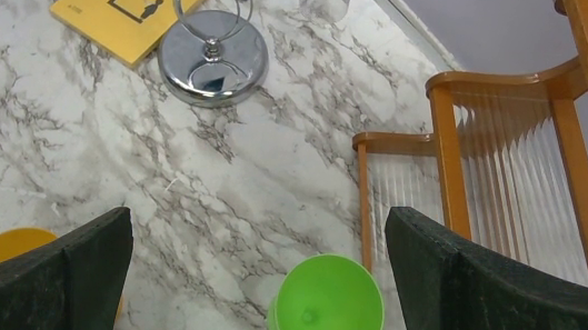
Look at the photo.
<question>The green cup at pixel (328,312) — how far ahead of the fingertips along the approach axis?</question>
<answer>Estimated 67 millimeters.</answer>
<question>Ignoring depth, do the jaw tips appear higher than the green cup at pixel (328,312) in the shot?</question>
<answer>Yes.</answer>
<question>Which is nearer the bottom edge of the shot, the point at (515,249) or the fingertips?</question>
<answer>The point at (515,249) is closer to the bottom edge than the fingertips.</answer>
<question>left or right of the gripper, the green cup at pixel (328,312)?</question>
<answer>Right, as far as I can tell.</answer>
